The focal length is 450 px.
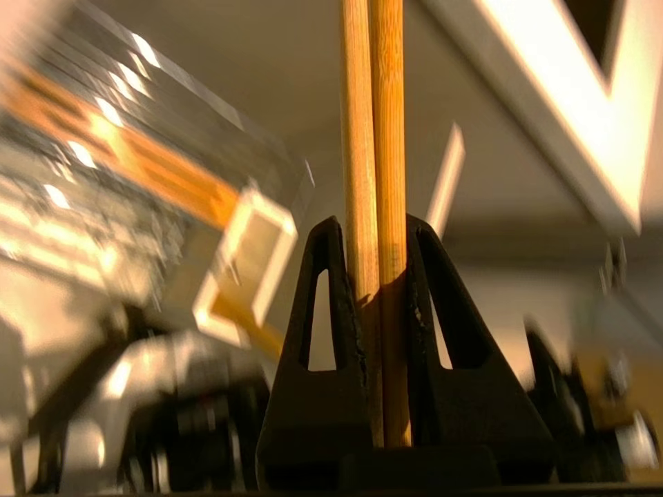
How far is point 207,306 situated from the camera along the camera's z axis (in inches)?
20.43

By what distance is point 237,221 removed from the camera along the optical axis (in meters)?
0.537

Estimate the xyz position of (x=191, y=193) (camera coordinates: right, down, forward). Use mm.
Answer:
(-161, -63, 510)

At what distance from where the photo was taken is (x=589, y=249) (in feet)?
2.336

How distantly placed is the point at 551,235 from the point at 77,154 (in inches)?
28.11

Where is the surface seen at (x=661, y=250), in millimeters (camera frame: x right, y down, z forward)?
(481, 3, 632)

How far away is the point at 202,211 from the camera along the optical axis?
517 millimetres

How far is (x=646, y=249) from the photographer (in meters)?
0.646

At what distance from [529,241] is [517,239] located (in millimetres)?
22

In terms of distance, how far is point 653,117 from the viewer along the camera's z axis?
64.4cm

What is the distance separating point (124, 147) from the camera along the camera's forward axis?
47.0 centimetres

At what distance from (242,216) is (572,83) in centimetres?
41.2

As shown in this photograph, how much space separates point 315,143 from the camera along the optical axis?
0.674 m

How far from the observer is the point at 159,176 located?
489 millimetres

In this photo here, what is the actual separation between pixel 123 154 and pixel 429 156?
324 mm

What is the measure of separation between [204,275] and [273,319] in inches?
4.02

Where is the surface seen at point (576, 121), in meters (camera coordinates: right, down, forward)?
(0.282, -0.147, 0.506)
